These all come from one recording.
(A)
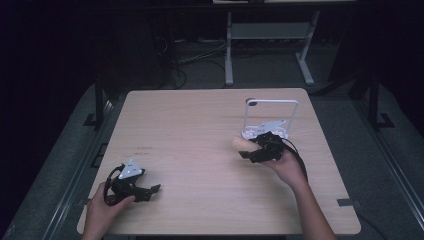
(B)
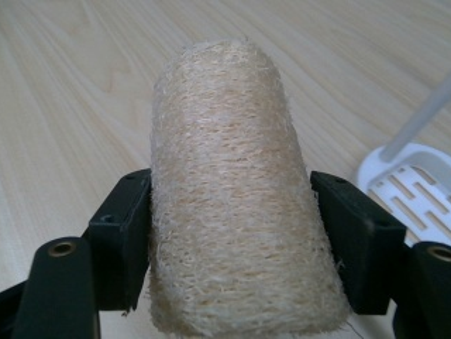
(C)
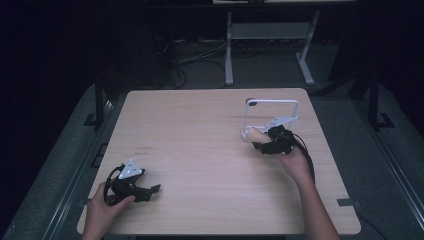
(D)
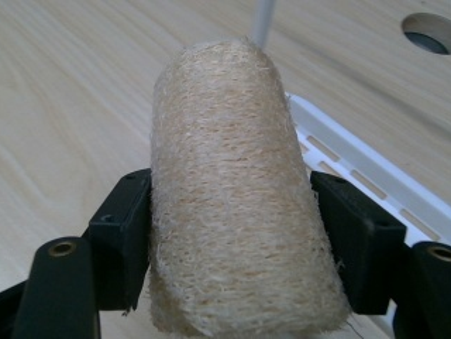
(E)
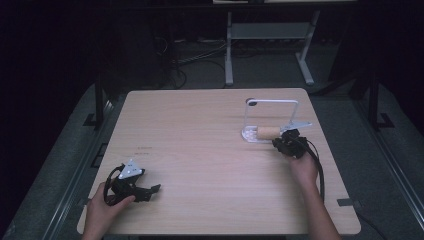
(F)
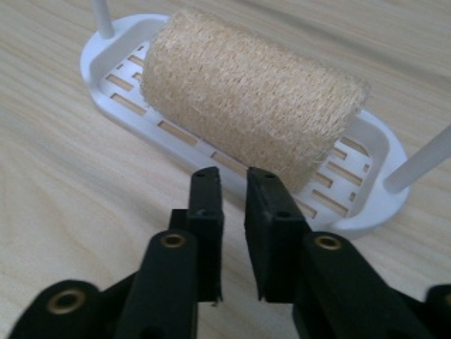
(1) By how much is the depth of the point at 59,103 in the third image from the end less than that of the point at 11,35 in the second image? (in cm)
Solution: 5.9 cm
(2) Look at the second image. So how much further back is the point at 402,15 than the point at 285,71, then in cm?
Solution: 3.8 cm
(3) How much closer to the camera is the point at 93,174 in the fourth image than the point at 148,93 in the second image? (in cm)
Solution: 5.1 cm
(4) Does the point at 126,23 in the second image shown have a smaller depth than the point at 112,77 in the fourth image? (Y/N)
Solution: N
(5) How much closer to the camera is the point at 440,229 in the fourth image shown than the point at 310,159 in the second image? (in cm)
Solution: 3.2 cm
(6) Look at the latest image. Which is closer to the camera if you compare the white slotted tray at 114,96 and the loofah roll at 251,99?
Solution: the loofah roll
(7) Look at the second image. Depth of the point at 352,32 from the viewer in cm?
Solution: 25.9 cm
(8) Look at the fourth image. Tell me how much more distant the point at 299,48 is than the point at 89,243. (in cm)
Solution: 16.5 cm
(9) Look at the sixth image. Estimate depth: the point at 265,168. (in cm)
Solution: 11.2 cm
